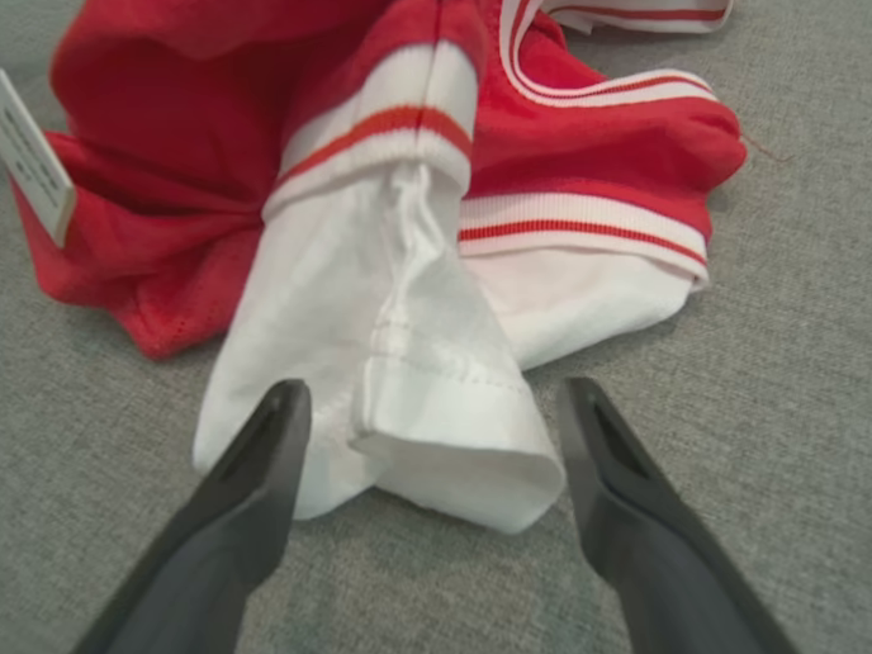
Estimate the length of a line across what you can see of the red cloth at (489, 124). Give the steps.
Actual size ~ 14.5 cm
Edges: (70, 124), (737, 124)
Size in pixels = 737 - 70 = 667 px
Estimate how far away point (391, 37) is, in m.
0.09
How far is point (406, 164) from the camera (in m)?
0.09
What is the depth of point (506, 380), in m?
0.10
